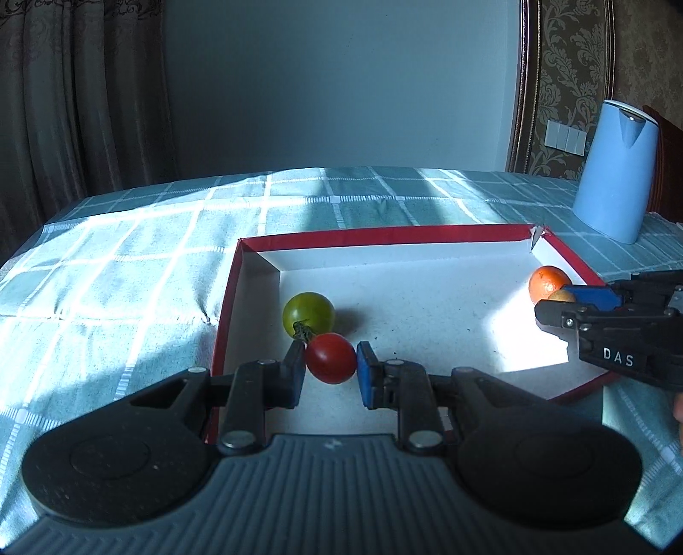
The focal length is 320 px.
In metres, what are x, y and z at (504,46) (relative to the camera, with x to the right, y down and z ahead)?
(0.563, -0.731, 0.736)

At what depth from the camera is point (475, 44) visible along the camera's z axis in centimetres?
75.6

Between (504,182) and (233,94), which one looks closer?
(504,182)

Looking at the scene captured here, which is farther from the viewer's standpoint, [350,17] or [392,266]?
[350,17]

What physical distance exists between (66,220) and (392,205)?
52.6cm

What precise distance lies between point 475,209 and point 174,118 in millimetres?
1110

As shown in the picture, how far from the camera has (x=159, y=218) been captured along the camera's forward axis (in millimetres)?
370

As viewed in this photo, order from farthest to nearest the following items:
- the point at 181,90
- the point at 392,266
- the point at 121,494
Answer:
1. the point at 181,90
2. the point at 392,266
3. the point at 121,494

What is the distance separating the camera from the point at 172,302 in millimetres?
240

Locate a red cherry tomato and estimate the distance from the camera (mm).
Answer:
(331, 357), 137 mm

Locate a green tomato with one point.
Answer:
(307, 311)

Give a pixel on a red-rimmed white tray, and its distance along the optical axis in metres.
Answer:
(384, 234), 0.282 metres

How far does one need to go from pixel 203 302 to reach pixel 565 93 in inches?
44.91

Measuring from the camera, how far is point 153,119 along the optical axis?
95.2 centimetres

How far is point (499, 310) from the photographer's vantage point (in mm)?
240

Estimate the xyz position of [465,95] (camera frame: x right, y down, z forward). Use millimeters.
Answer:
(434, -571, 864)

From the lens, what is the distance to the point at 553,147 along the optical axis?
80.9 centimetres

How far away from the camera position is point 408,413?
7.2cm

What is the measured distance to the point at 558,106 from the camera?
0.732m

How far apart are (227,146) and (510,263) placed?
1054mm

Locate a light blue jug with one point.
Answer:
(615, 170)
